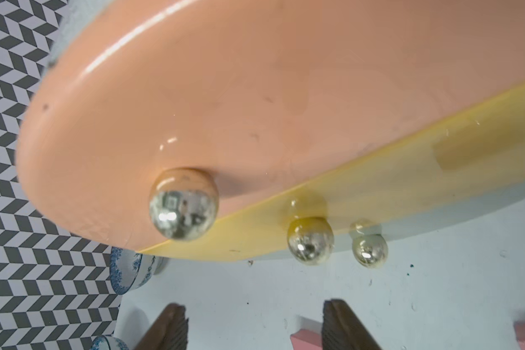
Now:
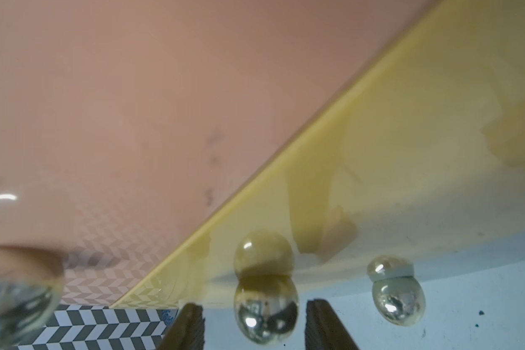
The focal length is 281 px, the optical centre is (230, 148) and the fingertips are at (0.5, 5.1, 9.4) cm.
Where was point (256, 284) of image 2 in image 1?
[306, 224]
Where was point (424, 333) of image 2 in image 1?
[371, 282]
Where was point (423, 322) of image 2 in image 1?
[379, 269]
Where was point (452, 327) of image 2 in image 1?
[391, 276]
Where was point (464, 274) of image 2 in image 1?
[410, 236]
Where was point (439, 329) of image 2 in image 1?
[382, 278]
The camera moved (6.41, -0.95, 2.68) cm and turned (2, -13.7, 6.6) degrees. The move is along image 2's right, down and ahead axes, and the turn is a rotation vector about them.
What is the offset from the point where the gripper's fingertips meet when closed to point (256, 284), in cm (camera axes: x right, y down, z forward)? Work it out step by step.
Match in image 1: (306, 224)
Lens distortion: small
Without the rotation = (306, 224) rotated by (-2, 13.7, -6.6) degrees = (396, 229)
Shift in x = 396 - 256 = 140 px
Pixels from centre = 396 - 230 = 166 px
Depth = (focal length × move right - pixels from centre × move ahead) / shift = (281 × 6.41 - 166 × 2.68) / 140 = (1801.21 - 444.88) / 140 = 1356.33 / 140 = 9.7 cm
Right of the camera ≈ 0.9 cm
Down from the camera ≈ 4.4 cm
Offset = (right, down, depth) - fingertips = (0.9, 4.4, 9.7) - (0.5, 5.1, 9.4) = (0.4, -0.7, 0.3) cm
If I closed now, would that point be between the fingertips? maybe
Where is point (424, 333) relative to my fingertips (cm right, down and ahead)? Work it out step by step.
Match in image 1: (371, 282)
Lens distortion: small
Without the rotation = (371, 282) rotated by (-2, 13.7, -6.6) degrees = (492, 295)
Shift in x = 492 - 424 = 68 px
Pixels from centre = 492 - 230 = 262 px
Depth = (focal length × move right - pixels from centre × move ahead) / shift = (281 × 6.41 - 262 × 2.68) / 68 = (1801.21 - 702.16) / 68 = 1099.05 / 68 = 16.2 cm
Right of the camera ≈ 11.2 cm
Down from the camera ≈ 9.9 cm
Offset = (right, down, depth) - fingertips = (11.2, 9.9, 16.2) - (0.5, 5.1, 9.4) = (10.7, 4.8, 6.8) cm
If I closed now, would that point be between the fingertips? no
